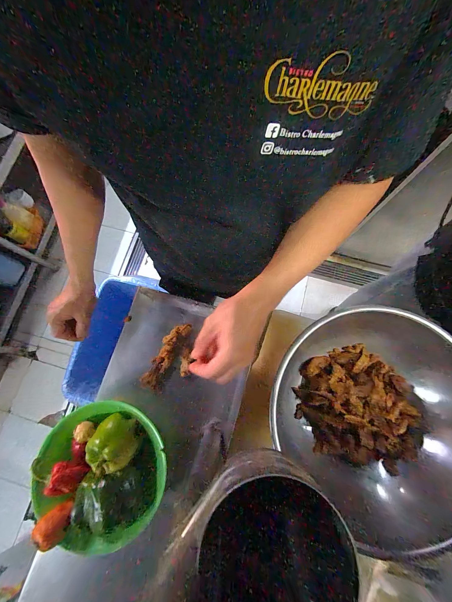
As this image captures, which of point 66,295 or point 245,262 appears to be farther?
point 66,295

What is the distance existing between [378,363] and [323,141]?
1.209 ft

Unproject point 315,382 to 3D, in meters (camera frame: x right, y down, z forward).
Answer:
(0.158, 0.147, 0.412)

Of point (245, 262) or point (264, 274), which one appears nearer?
point (264, 274)

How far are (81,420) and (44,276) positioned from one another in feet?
4.476

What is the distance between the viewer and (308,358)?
0.428 meters

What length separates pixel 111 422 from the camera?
1.297 feet

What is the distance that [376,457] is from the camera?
37.9 centimetres

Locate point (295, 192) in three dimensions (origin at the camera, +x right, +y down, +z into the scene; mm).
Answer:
(93, -145, 316)

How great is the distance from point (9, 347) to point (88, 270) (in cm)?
143.4

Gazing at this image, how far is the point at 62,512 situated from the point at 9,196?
1421mm

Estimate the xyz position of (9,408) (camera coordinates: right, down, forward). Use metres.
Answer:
(-1.297, 0.643, 1.365)

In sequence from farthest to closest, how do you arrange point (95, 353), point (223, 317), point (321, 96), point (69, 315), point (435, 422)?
point (95, 353), point (69, 315), point (435, 422), point (223, 317), point (321, 96)

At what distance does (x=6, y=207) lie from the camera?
114.2cm

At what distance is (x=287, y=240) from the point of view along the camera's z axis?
33.2 centimetres

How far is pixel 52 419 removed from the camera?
4.056 feet

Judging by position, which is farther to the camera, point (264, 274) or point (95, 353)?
point (95, 353)

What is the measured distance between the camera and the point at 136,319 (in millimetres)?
514

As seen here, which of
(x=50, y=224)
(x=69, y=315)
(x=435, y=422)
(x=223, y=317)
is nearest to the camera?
(x=223, y=317)

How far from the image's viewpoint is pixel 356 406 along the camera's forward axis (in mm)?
382

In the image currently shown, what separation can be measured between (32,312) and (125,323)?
1.325 meters

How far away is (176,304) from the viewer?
1.709ft

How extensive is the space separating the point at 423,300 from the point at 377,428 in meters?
0.354
